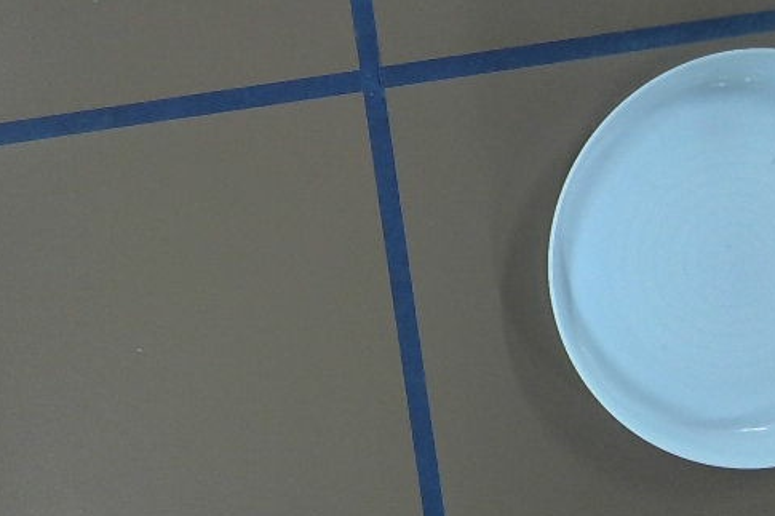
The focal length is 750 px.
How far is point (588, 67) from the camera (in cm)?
36.2
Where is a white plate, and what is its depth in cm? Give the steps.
Pixel: (678, 240)
Opposite edges: (678, 67), (678, 454)
Size in pixels = 454 − 67 = 387 px
True size ≈ 18.3 cm
Distance = focal length × true size ÷ size in pixels = 750 × 18.3 ÷ 387 = 35.5 cm
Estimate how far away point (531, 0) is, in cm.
36.1
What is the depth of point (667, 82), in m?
0.353
